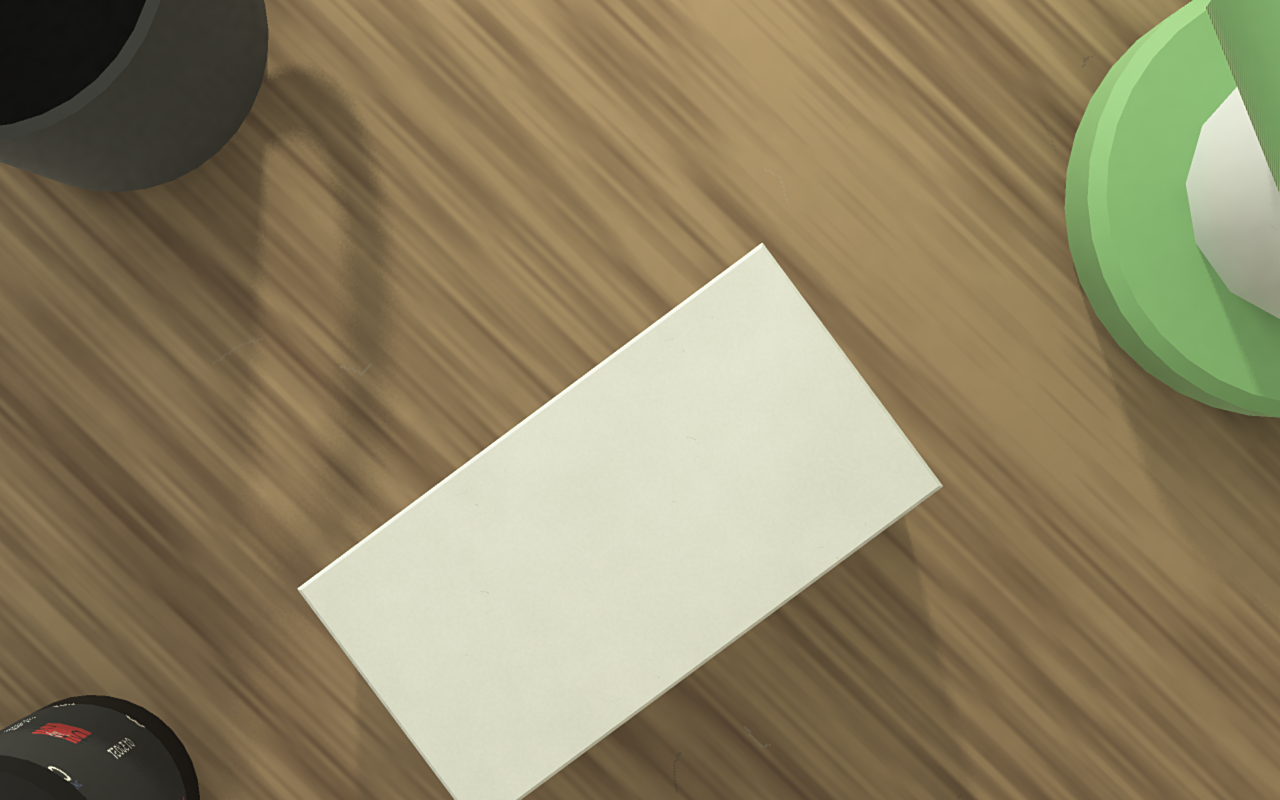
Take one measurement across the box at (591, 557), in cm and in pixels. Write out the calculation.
Actual span ≈ 13.4 cm
Opposite edges: (388, 709), (852, 364)
Apparent span = sqrt((852 - 388)^2 + (709 - 364)^2) = 578 px
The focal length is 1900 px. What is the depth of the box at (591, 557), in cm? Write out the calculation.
Distance = focal length * actual span / apparent span = 1900 * 13.4 / 578 = 44.0 cm
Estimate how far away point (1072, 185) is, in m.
0.52
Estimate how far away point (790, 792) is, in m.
0.53
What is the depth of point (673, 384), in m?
0.44
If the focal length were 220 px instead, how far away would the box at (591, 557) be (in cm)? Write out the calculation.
Distance = focal length * actual span / apparent span = 220 * 13.4 / 578 = 5.1 cm
